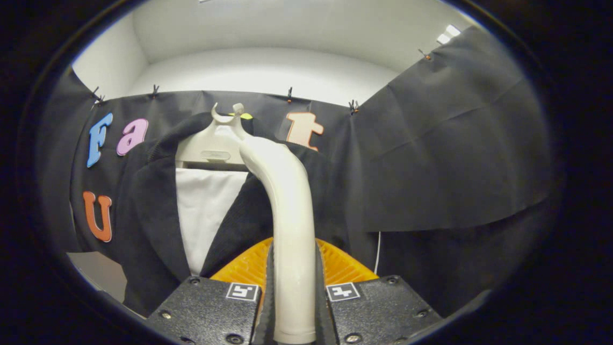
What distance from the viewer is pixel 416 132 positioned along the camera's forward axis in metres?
0.524

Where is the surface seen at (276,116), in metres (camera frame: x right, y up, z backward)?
(-0.145, 0.318, -0.816)

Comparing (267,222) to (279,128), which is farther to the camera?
(279,128)

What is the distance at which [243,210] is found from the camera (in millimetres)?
189

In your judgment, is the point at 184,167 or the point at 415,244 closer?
the point at 184,167

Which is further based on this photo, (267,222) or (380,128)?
(380,128)

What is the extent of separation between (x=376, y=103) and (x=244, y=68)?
91.4 centimetres

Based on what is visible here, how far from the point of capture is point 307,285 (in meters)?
0.083

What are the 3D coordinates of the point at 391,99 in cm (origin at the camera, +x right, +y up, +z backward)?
(38.8, 37.1, -63.8)

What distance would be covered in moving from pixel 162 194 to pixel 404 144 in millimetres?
717

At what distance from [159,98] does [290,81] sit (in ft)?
2.674

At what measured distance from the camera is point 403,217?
21.30 inches

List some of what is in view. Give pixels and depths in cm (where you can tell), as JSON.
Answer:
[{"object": "white garment steamer", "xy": [289, 226], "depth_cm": 11.3}, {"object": "white shirt", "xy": [205, 210], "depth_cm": 18.8}, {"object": "dark jacket", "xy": [150, 215]}, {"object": "thin white cord", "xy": [377, 253]}]

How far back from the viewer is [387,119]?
675 millimetres

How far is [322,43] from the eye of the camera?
1.112 metres

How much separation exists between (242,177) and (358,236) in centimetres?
70.4

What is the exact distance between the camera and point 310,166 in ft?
0.870

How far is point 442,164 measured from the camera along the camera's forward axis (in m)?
0.417
